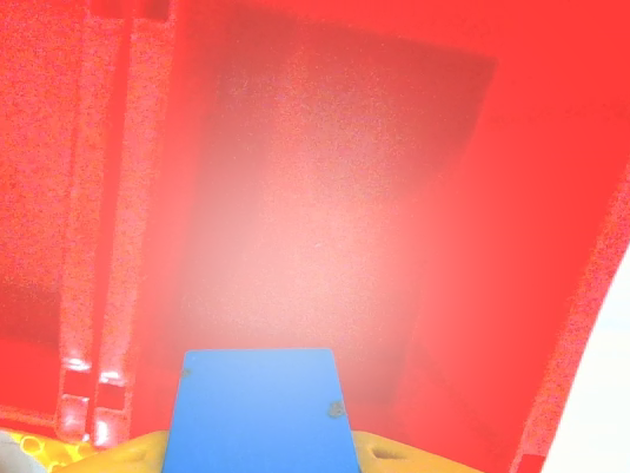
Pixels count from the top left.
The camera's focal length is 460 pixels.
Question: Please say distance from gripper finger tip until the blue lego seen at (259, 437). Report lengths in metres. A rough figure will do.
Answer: 0.02 metres

